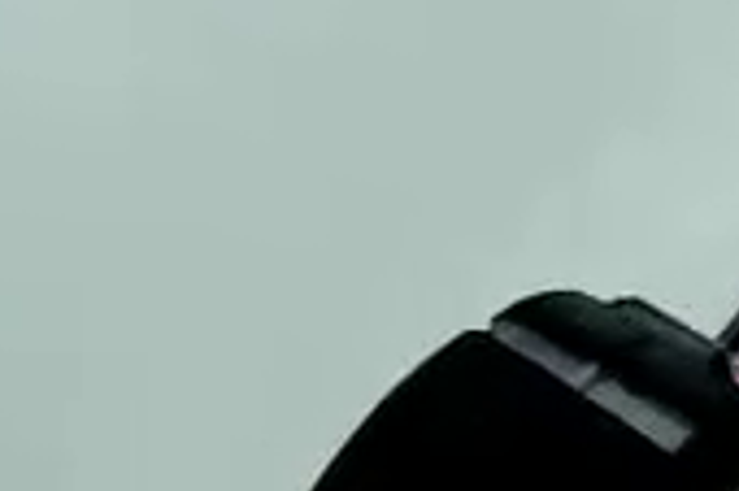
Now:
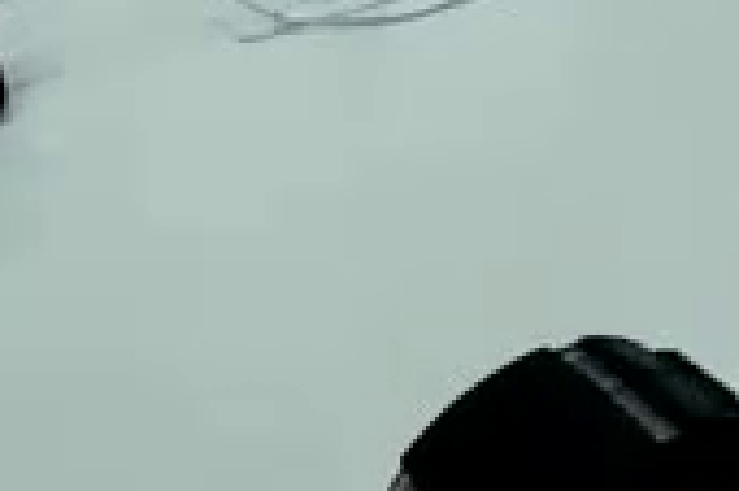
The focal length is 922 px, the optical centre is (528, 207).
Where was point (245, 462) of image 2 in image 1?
[63, 472]
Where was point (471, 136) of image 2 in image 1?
[265, 12]
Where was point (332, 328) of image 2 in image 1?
[136, 274]
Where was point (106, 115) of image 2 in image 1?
out of view
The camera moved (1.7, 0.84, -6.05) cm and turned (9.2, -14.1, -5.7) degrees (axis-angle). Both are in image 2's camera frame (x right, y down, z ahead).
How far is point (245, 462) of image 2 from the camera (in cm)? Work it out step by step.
Same point in image 1: (63, 472)
Lens distortion: too large to triangulate
Depth by eye ≈ 26.5 cm
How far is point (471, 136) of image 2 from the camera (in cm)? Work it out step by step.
Same point in image 1: (265, 12)
Lens distortion: too large to triangulate
Depth by eye ≈ 43.4 cm
